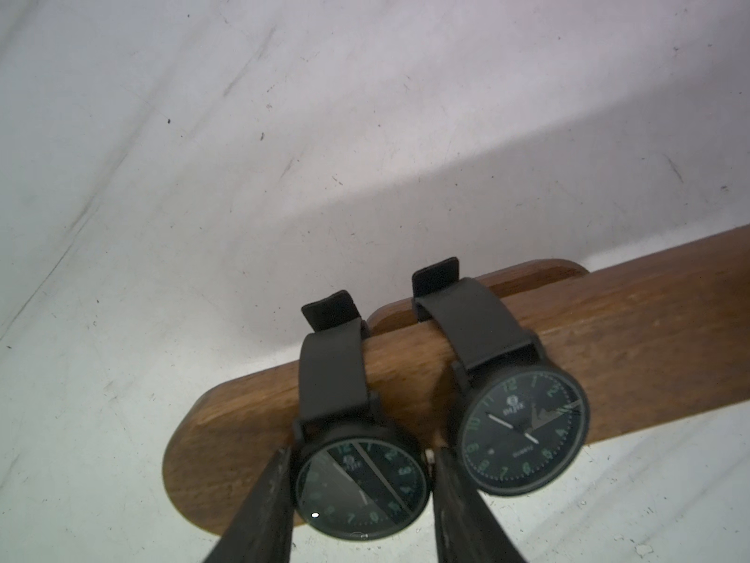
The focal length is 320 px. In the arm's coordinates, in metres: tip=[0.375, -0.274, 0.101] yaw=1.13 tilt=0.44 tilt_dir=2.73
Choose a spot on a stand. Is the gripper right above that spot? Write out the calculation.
Stand: pixel (622, 340)
Where the gripper would land: (358, 461)
Offset right in the image ≈ 0.074 m
Offset up in the image ≈ 0.035 m
Image right, in the arm's axes = (cos(yaw), sin(yaw)) = (cos(1.13), sin(1.13)) = (0.427, 0.904)
Image up, in the arm's axes = (-sin(yaw), cos(yaw)) = (-0.904, 0.427)
Move = offset right × image right + offset up × image up = 0.074 × (0.427, 0.904) + 0.035 × (-0.904, 0.427) = (0.000, 0.082) m
Goal = tip + move = (0.375, -0.274) + (0.000, 0.082) = (0.375, -0.192) m
Distance to move = √(0.000² + 0.082²) = 0.082 m
Lined up (within 0.02 m)? 0.082 ≥ 0.02, so no
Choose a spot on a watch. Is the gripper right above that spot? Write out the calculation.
Watch: pixel (342, 419)
Where the gripper would land: (358, 461)
Offset right in the image ≈ -0.005 m
Offset up in the image ≈ 0.017 m
Image right, in the arm's axes = (cos(yaw), sin(yaw)) = (cos(1.13), sin(1.13)) = (0.427, 0.904)
Image up, in the arm's axes = (-sin(yaw), cos(yaw)) = (-0.904, 0.427)
Move = offset right × image right + offset up × image up = -0.005 × (0.427, 0.904) + 0.017 × (-0.904, 0.427) = (-0.018, 0.003) m
Goal = tip + move = (0.375, -0.274) + (-0.018, 0.003) = (0.357, -0.271) m
Distance to move = √((-0.018)² + 0.003²) = 0.018 m
Lined up (within 0.02 m)? 0.018 < 0.02, so yes
